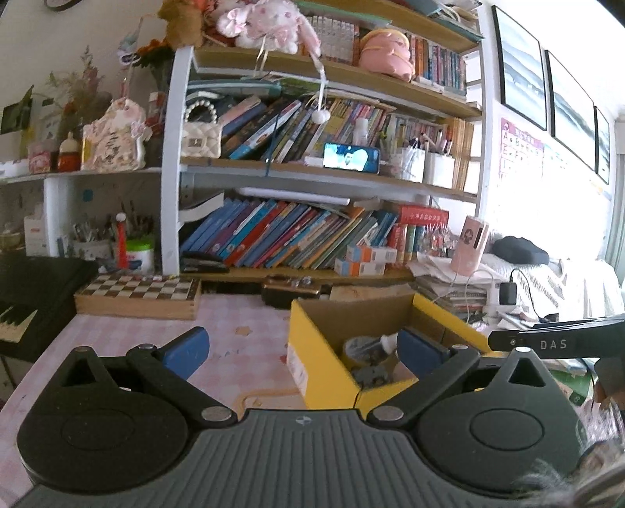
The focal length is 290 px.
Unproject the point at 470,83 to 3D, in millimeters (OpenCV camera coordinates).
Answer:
(616, -642, 785)

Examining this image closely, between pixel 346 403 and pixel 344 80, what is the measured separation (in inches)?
31.57

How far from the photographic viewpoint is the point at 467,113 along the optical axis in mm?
794

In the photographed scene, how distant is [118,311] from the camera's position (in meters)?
0.52

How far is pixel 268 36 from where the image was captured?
1.835ft

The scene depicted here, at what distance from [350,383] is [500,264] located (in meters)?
1.21

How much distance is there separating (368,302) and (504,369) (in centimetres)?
41.1

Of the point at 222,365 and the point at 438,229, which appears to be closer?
the point at 222,365

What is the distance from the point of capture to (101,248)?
744 mm

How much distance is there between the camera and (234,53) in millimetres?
579

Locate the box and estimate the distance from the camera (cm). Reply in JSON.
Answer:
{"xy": [316, 352], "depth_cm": 33.9}

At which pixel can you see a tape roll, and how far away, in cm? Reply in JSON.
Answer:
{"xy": [358, 348], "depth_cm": 46.0}

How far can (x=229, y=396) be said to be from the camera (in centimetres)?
36.8

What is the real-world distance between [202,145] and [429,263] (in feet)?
2.29

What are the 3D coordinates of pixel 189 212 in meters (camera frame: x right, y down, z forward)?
(-0.278, -0.117, 0.684)

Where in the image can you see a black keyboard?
(27, 297)

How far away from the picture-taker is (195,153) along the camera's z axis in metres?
0.63

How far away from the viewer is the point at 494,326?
1.868 feet

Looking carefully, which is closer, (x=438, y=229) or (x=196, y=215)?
(x=196, y=215)

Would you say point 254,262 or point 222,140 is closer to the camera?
point 222,140
